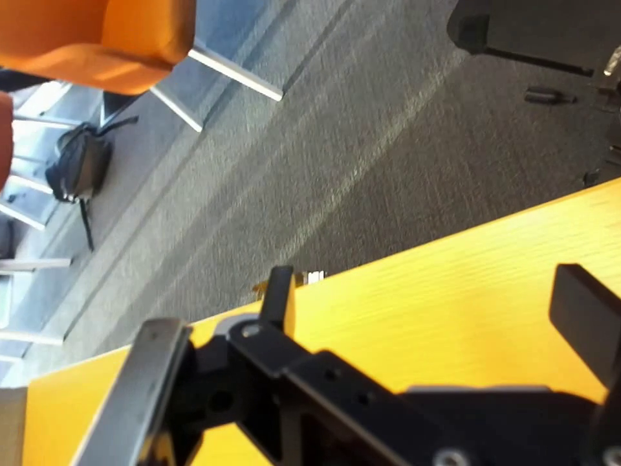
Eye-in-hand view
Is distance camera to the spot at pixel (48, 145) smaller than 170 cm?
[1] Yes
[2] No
2
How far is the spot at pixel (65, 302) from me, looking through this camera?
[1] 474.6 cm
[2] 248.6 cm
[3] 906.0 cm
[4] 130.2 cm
2
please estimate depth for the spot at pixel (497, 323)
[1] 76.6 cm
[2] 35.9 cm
2
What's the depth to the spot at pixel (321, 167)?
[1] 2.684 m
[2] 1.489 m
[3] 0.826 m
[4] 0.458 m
2
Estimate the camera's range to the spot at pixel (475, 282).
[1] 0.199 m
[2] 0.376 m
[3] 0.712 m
2
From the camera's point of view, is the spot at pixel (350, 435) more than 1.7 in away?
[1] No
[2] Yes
2
